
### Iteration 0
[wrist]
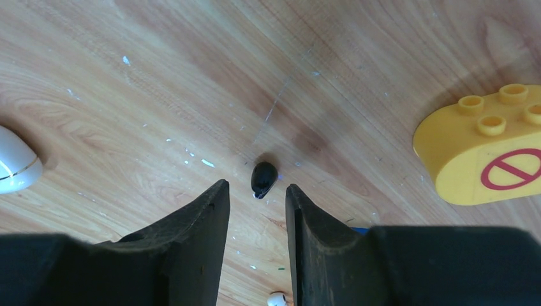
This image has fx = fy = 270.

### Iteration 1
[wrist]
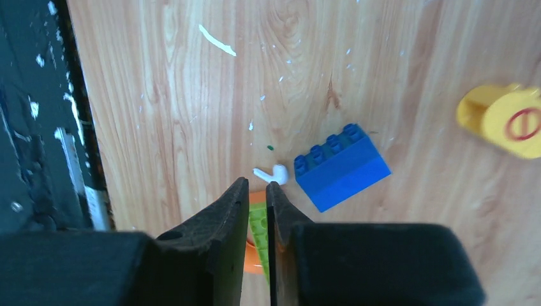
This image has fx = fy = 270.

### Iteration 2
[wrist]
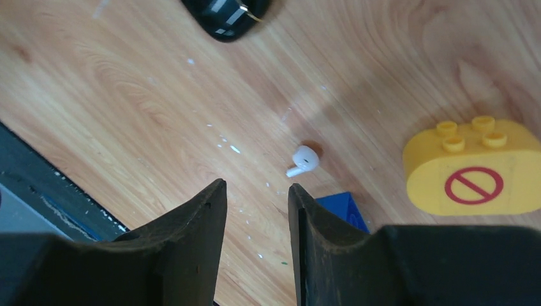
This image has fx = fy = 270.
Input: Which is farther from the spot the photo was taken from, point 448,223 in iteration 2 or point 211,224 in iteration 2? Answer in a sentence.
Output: Depth comparison of point 448,223 in iteration 2 and point 211,224 in iteration 2: the farther is point 448,223 in iteration 2.
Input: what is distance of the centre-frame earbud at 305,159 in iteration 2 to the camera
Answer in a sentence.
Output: Measured from the camera, the centre-frame earbud at 305,159 in iteration 2 is 18.4 centimeters away.
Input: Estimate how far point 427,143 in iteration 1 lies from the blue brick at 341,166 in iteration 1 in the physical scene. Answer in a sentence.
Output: The 3D distance between the blue brick at 341,166 in iteration 1 and point 427,143 in iteration 1 comes to 8.5 centimeters.
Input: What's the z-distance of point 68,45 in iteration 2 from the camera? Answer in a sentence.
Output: Relative to the camera, point 68,45 in iteration 2 sits at a depth of 20.9 centimeters.
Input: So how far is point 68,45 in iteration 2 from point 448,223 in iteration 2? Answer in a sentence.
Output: Taking depth into account, point 68,45 in iteration 2 and point 448,223 in iteration 2 are 30.8 centimeters apart.
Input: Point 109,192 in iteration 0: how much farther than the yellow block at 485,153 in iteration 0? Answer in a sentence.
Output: The front-to-back separation from the yellow block at 485,153 in iteration 0 back to point 109,192 in iteration 0 is 8.3 centimeters.
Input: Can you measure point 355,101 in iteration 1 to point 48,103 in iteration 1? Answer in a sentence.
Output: The vector from point 355,101 in iteration 1 to point 48,103 in iteration 1 has a length of 25.8 centimeters.
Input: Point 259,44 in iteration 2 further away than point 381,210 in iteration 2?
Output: No.
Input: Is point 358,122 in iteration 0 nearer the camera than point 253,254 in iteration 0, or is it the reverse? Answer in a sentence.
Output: Measured from the camera, the closer of point 358,122 in iteration 0 and point 253,254 in iteration 0 is point 358,122 in iteration 0.
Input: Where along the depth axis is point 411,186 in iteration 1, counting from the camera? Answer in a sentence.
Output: The range from the camera to point 411,186 in iteration 1 is 24.8 centimeters.
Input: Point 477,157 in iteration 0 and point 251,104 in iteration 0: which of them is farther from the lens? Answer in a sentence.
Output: Of point 477,157 in iteration 0 and point 251,104 in iteration 0, the more remote from the camera is point 251,104 in iteration 0.
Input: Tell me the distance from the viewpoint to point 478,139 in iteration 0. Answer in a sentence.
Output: From the look of it, point 478,139 in iteration 0 is 11.0 centimeters from the camera.
